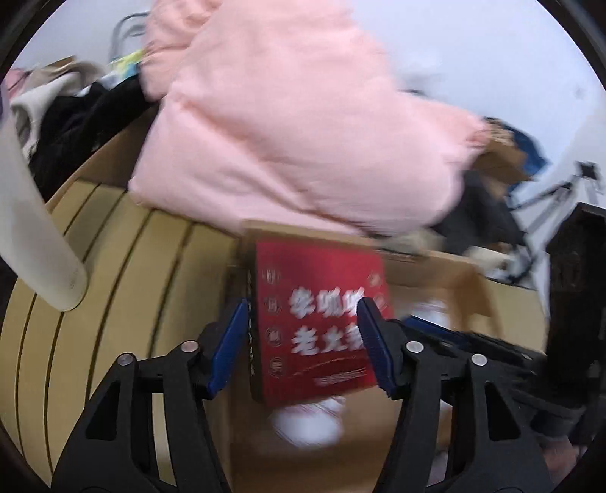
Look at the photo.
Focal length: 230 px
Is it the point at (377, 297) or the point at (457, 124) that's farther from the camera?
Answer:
Farther: the point at (457, 124)
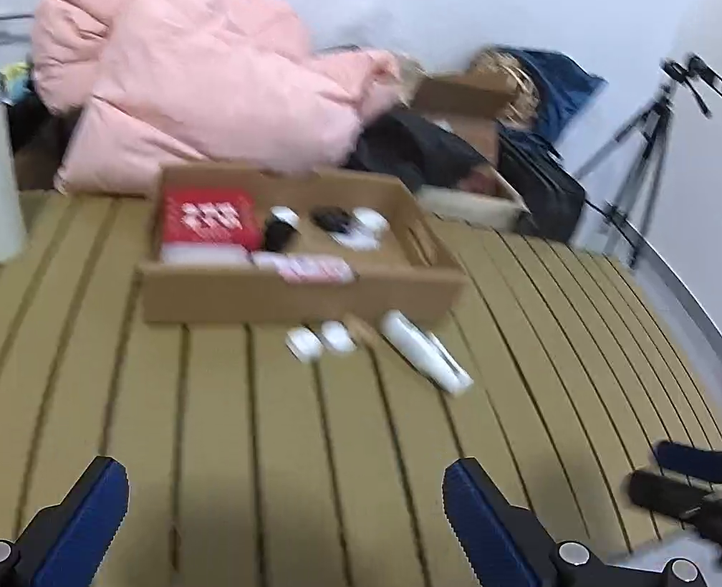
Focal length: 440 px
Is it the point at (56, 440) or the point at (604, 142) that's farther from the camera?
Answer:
Farther: the point at (604, 142)
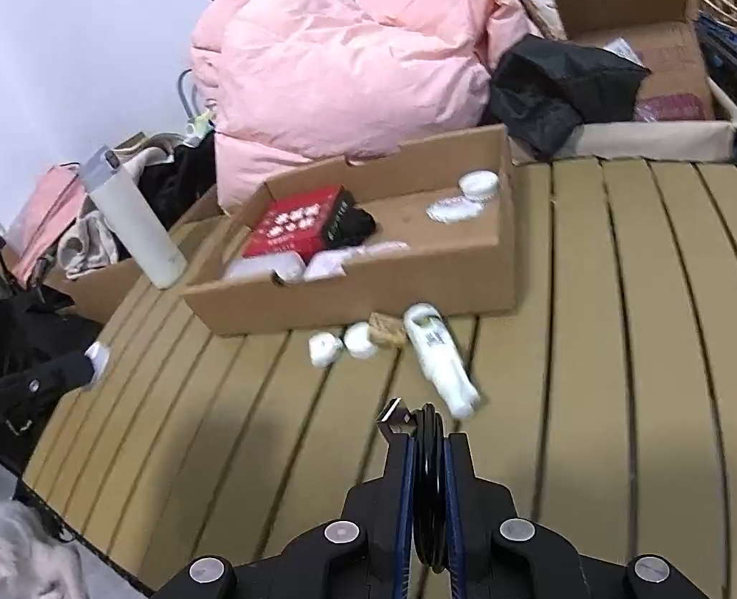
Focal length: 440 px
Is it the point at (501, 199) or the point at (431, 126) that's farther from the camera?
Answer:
Farther: the point at (431, 126)
